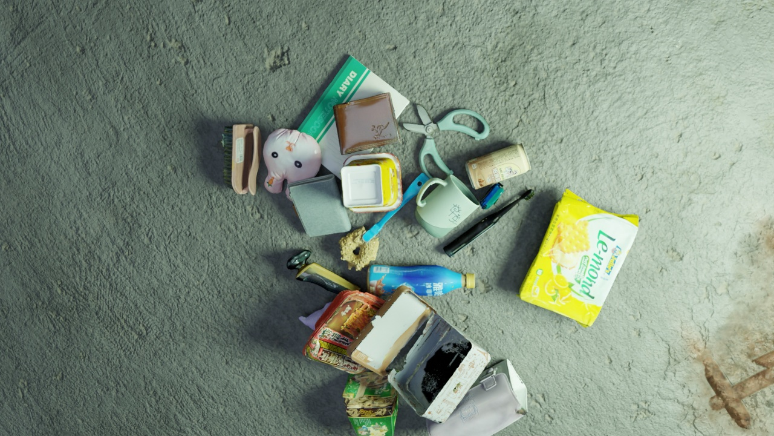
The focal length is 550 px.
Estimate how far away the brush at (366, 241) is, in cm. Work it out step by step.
Edges: (340, 250), (427, 179)
Real span across the view: about 23.1 cm
Span in pixels = sqrt((427 - 340)^2 + (250 - 179)^2) = 112 px
Distance from the camera = focal length * real span / span in pixels = 550 * 23.1 / 112 = 113.4 cm
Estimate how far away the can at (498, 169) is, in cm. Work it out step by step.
Edges: (468, 176), (527, 155)
Real span across the view: about 12.1 cm
Span in pixels = sqrt((527 - 468)^2 + (176 - 155)^2) = 63 px
Distance from the camera = focal length * real span / span in pixels = 550 * 12.1 / 63 = 105.6 cm
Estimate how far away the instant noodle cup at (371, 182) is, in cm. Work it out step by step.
Edges: (341, 182), (401, 182)
Real span across the view: about 11.5 cm
Span in pixels = 401 - 341 = 60 px
Distance from the camera = focal length * real span / span in pixels = 550 * 11.5 / 60 = 105.4 cm
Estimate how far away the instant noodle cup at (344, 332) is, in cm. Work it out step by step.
Edges: (359, 290), (332, 366)
Real span across the view: about 16.7 cm
Span in pixels = sqrt((359 - 332)^2 + (366 - 290)^2) = 81 px
Distance from the camera = focal length * real span / span in pixels = 550 * 16.7 / 81 = 113.4 cm
